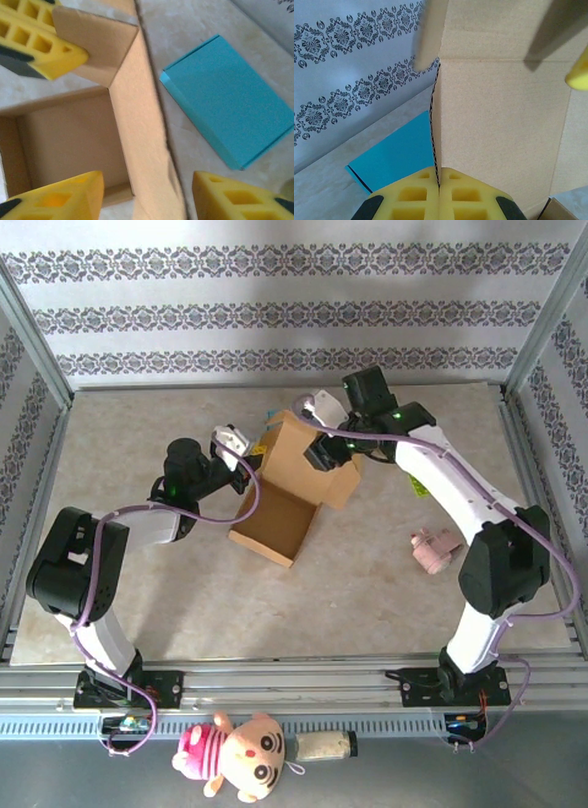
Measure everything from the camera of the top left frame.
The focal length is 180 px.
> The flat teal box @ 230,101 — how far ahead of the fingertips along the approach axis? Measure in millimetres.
197 millimetres along the approach axis.
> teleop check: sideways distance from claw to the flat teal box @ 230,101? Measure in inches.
From here, 5.2 inches to the right.
